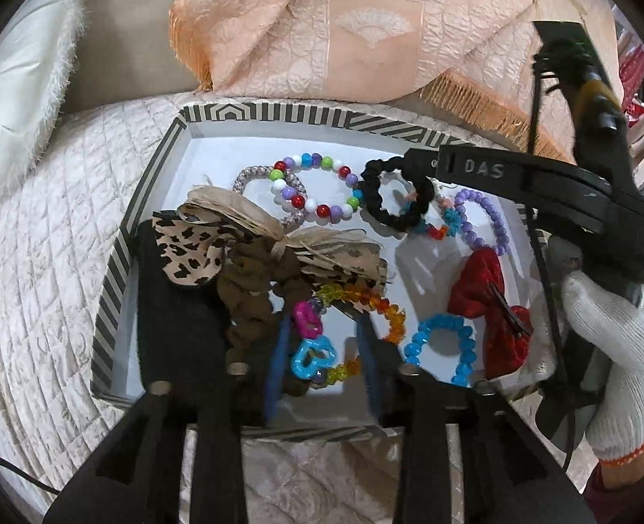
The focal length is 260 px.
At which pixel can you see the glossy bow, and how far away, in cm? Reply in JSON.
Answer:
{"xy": [489, 296], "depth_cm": 16.0}

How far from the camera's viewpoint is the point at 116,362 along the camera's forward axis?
0.107m

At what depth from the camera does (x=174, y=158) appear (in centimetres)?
17.5

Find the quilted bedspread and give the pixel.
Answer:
(42, 258)

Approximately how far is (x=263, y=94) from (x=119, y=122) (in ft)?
0.631

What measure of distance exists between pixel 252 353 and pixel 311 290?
6.6 cm

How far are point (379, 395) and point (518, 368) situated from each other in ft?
0.492

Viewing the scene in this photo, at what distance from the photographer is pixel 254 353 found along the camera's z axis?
8.8 centimetres

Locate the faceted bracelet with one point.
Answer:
(442, 347)

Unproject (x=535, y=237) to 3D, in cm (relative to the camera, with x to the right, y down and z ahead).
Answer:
(20.1, -2.2, 18.4)

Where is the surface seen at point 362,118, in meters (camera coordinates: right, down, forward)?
(0.035, -0.122, 0.196)

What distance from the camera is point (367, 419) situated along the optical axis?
0.132m

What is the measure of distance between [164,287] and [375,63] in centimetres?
27.8

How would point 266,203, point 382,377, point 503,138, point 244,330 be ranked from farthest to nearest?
point 503,138
point 266,203
point 244,330
point 382,377

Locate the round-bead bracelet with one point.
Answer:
(484,218)

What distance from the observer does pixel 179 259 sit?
112 mm

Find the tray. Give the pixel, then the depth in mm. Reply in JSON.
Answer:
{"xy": [114, 287], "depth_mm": 113}

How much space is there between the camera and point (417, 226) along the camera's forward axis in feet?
0.611

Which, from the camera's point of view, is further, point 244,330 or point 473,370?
point 473,370

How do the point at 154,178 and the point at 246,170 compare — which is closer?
the point at 154,178

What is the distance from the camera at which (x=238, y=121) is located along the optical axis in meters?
0.194

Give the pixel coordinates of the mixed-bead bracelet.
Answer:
(320,186)

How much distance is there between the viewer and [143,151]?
7.64 inches
